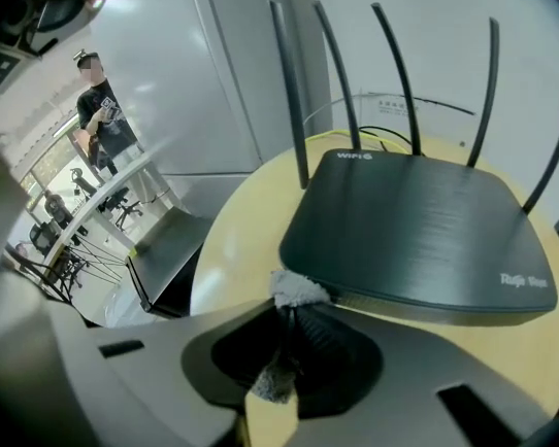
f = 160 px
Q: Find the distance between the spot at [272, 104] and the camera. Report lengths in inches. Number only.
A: 13.7
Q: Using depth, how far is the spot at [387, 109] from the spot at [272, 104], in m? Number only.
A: 0.310
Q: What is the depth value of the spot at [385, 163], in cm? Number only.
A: 14.2
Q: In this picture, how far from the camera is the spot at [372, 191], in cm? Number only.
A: 12.4
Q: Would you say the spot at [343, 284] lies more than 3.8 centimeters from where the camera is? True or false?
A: True.
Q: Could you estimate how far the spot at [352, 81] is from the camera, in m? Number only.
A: 0.310
